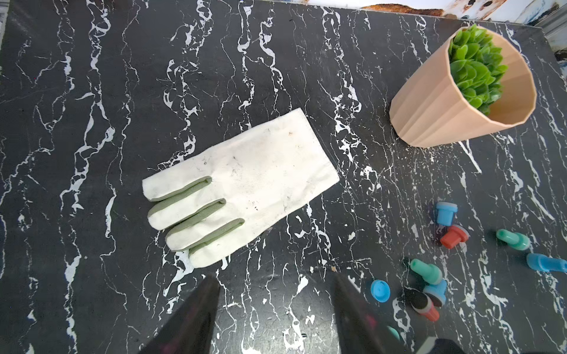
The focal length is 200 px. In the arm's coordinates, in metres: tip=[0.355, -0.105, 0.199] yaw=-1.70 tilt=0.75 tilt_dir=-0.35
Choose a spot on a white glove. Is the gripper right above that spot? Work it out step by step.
White glove: at (242, 187)
Where the gripper would land: (251, 248)
Error right in the image ≈ -0.014 m
Error up in the image ≈ 0.078 m
Image right, in the arm's axes = (cos(yaw), sin(yaw)) = (cos(-1.70), sin(-1.70)) = (-0.129, -0.992)
Image up, in the arm's axes = (-sin(yaw), cos(yaw)) = (0.992, -0.129)
Move = error right × image right + error up × image up = -0.014 × (-0.129, -0.992) + 0.078 × (0.992, -0.129) = (0.079, 0.004) m
New position = tip + move = (0.355, -0.105) + (0.079, 0.004) = (0.434, -0.101) m
Length of the move = √(0.079² + 0.004²) = 0.079 m
Lined up (within 0.02 m)? 0.079 ≥ 0.02, so no
